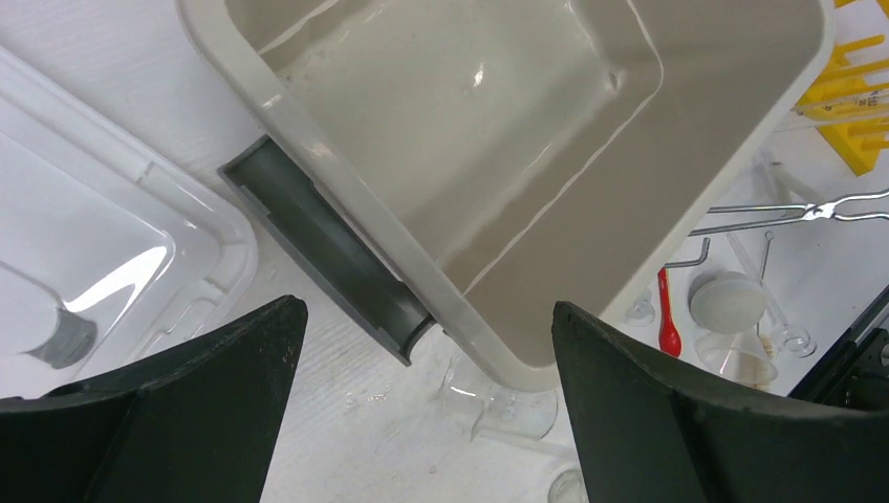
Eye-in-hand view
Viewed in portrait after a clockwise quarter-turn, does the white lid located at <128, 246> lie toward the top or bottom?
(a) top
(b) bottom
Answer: a
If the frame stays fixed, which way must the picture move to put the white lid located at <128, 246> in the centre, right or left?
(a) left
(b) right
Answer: b
